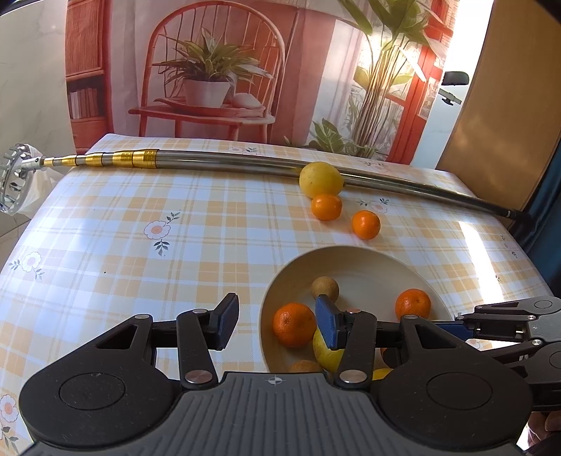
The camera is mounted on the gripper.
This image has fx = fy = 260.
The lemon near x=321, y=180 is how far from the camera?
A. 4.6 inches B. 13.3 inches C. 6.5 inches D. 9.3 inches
B
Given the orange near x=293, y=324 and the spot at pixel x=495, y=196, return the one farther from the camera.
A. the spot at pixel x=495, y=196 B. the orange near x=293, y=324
A
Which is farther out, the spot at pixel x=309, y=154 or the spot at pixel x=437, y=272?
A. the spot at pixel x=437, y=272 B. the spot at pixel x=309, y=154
B
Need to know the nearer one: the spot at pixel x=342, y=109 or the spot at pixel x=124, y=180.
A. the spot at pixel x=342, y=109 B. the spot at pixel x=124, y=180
B
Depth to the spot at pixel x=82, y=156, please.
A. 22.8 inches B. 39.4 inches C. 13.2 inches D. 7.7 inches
C
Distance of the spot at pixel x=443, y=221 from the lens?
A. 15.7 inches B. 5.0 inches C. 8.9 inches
A
